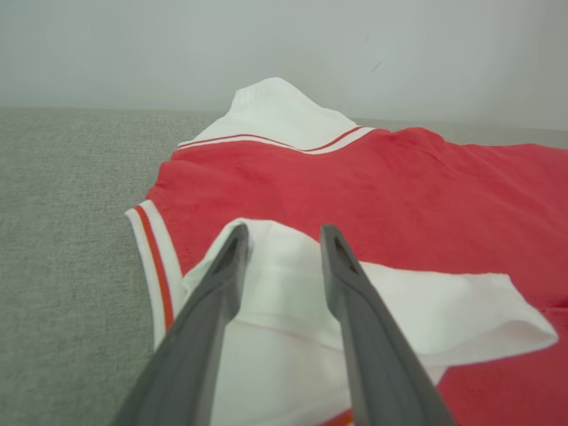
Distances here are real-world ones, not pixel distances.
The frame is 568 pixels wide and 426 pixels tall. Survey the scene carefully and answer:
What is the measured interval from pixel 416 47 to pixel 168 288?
0.460 m

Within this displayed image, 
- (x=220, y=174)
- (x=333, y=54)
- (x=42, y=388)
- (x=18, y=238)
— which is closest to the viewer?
(x=42, y=388)

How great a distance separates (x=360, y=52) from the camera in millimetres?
389

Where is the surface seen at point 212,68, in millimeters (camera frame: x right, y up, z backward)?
(-85, 172, -345)

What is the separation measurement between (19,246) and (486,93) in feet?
2.150

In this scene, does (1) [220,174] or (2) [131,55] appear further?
(2) [131,55]

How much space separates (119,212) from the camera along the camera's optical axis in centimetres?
14.5

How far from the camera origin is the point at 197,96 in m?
0.363

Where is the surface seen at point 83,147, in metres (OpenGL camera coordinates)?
(-0.126, 0.041, -0.177)

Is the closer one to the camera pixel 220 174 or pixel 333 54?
pixel 220 174

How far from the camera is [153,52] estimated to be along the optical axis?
313 mm

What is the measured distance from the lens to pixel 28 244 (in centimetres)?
12.1

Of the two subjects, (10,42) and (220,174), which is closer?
(220,174)

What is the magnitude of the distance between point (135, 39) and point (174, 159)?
0.674 feet

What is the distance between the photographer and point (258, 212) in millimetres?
170

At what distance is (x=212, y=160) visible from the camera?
0.202 metres

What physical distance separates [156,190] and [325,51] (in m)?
0.316

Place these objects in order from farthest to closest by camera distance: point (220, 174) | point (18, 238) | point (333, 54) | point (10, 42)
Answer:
point (333, 54) > point (10, 42) > point (220, 174) > point (18, 238)

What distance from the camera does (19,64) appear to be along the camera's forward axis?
27.7 cm

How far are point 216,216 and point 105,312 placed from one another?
0.236ft

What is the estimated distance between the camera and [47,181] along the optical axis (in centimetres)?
14.9

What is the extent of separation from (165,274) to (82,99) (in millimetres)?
306

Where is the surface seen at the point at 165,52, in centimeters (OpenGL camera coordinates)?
(-13.1, 17.8, -31.7)
